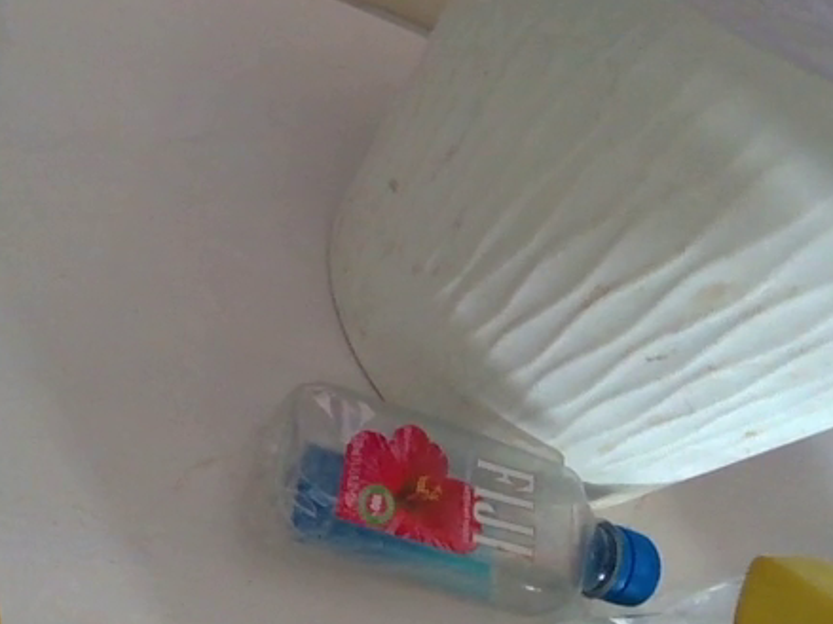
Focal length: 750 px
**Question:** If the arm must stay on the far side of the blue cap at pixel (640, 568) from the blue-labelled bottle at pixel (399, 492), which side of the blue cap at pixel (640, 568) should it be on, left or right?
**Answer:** right

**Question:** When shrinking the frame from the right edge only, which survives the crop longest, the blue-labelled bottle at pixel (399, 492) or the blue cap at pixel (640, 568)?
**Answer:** the blue-labelled bottle

